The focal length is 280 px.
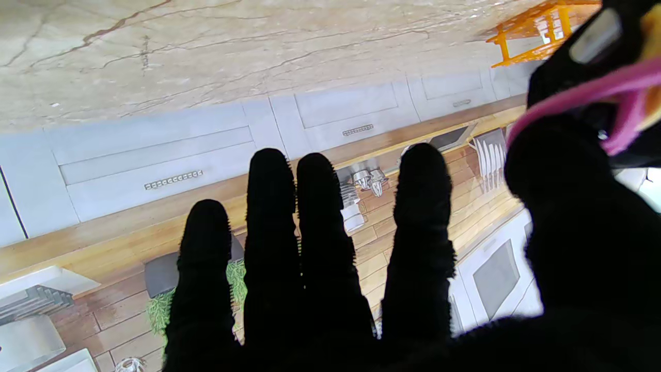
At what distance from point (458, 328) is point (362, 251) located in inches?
11.76

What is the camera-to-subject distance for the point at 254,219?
0.367 feet

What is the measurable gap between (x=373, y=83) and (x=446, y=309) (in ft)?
1.773

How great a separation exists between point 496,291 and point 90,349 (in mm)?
820

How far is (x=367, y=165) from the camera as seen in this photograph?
22.61 inches

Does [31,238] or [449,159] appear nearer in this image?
[31,238]

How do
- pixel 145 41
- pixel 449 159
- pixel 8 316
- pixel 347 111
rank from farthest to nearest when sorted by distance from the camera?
pixel 449 159, pixel 347 111, pixel 8 316, pixel 145 41

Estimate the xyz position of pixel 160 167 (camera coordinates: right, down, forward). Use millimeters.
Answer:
(-244, -26, 405)

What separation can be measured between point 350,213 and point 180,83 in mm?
350

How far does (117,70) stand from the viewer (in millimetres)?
232

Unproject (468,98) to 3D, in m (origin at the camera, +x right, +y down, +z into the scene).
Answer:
(0.386, -0.243, 0.786)

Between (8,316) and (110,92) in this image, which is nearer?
(110,92)

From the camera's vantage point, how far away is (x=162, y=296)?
39.8 cm

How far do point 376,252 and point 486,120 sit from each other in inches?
20.84

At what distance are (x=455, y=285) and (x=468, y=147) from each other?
351 millimetres

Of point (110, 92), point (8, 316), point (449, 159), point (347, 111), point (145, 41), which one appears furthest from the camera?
point (449, 159)

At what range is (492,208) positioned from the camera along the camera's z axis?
76.3cm

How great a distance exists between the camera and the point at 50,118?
298mm

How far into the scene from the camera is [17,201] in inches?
12.65

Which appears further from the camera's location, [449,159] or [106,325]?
[449,159]

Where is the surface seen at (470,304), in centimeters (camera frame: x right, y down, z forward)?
(32.8, 27.7, 65.5)

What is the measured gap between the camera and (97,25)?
17.0cm

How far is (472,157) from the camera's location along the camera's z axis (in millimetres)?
732
